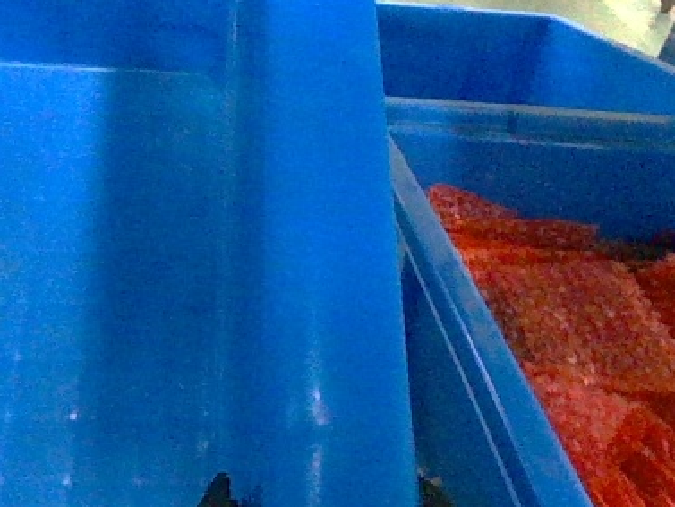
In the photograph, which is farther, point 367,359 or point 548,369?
point 548,369

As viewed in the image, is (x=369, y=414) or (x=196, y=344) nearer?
(x=369, y=414)

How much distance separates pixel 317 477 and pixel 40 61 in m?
0.26

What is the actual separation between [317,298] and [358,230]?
0.01 metres

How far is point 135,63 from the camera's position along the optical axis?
0.29 meters

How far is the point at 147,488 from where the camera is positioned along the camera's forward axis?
0.21 meters

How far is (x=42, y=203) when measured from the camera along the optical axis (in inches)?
10.15

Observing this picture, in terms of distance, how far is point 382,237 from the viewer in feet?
0.30

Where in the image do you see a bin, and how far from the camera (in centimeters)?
[534, 463], 22.4 centimeters

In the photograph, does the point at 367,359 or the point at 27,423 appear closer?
the point at 367,359

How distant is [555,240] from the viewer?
51.6cm

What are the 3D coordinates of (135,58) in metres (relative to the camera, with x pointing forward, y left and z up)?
(0.287, 0.081, 0.077)

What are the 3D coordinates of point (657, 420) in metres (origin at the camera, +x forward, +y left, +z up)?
(0.376, -0.163, -0.086)

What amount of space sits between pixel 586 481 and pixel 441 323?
0.368 feet

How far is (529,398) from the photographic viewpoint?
25.0cm

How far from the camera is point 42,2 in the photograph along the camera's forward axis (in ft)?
0.85

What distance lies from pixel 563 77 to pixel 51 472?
0.86 metres

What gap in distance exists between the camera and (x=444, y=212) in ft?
1.62
